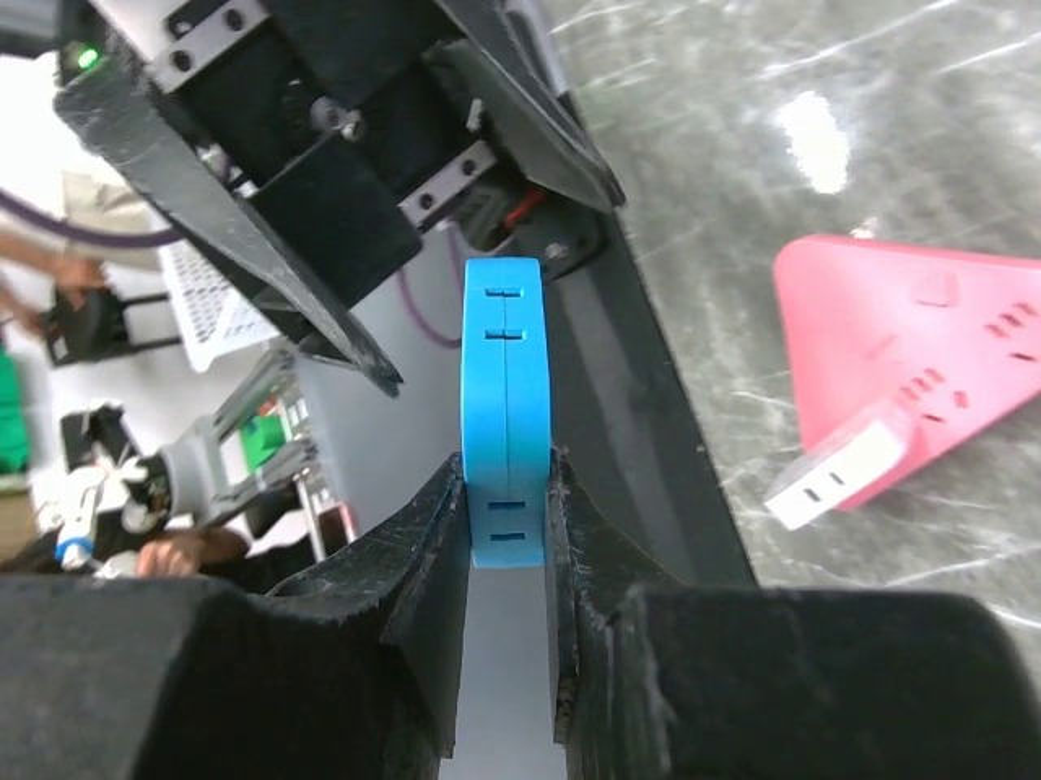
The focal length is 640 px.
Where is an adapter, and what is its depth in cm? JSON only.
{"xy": [501, 374], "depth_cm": 12.0}
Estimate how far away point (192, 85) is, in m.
0.198
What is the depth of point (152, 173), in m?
0.177
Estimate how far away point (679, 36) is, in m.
0.389
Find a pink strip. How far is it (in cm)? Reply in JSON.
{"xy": [927, 342], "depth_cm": 27.6}
